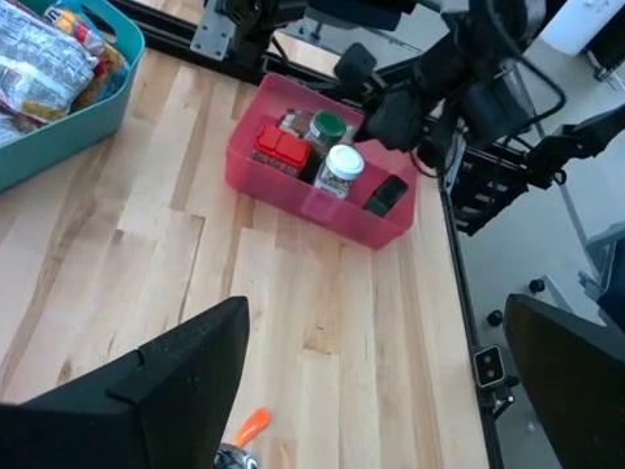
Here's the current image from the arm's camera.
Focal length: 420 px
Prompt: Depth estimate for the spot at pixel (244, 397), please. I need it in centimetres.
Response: 41.5 cm

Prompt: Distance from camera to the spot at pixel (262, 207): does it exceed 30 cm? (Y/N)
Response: Y

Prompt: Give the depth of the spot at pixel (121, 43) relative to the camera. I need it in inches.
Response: 19.3 in

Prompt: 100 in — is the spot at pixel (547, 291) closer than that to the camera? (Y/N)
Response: Y

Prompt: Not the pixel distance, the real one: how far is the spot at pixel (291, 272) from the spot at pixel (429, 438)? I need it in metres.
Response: 0.245 m

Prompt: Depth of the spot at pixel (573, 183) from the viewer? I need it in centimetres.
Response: 271.7 cm

